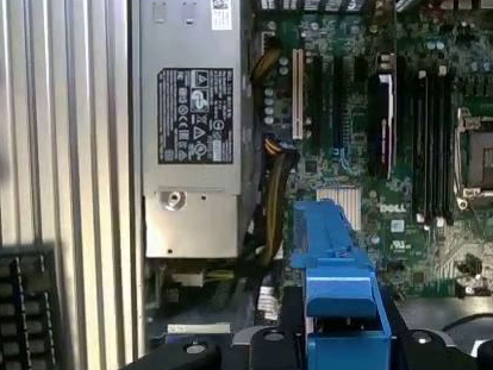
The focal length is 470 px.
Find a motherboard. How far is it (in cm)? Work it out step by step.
Location: (426, 120)
Edges: (417, 14), (423, 297)
Size in the image = sqrt((423 - 417)^2 + (297 - 14)^2) = 283 px
Actual size: about 28.7 cm
Depth = focal length * actual size / size in the image = 470 * 28.7 / 283 = 47.7 cm
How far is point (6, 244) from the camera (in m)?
0.480
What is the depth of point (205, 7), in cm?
30.9
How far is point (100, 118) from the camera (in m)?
0.481
